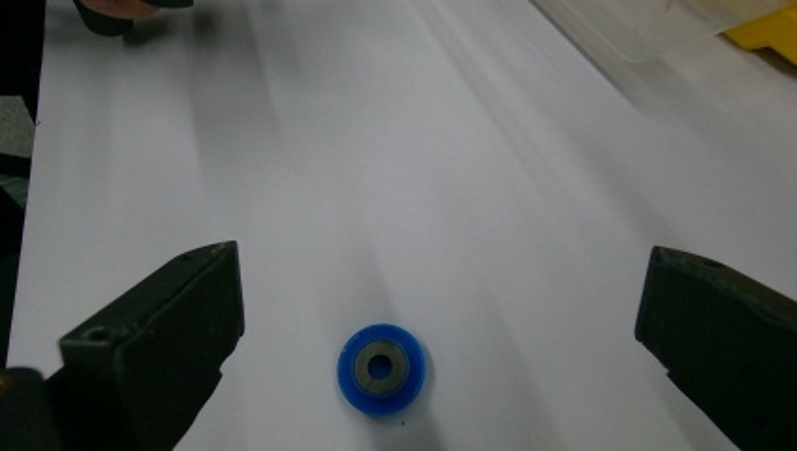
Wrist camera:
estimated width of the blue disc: 2.9 centimeters.
